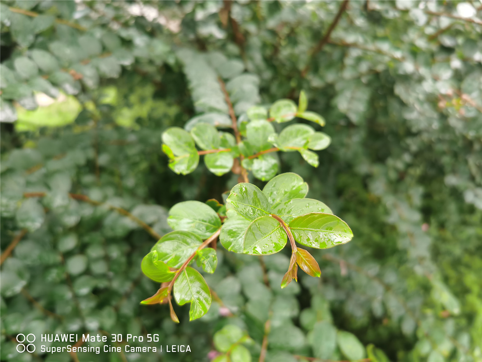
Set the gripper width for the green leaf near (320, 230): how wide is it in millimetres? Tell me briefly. roughly 25 mm
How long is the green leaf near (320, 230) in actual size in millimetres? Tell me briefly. That's around 45 mm.
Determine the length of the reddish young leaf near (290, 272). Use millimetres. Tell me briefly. Estimated 26 mm.
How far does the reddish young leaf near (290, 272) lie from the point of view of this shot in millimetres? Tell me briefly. Its depth is about 238 mm.
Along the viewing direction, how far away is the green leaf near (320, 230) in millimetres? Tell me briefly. It's 239 mm away.
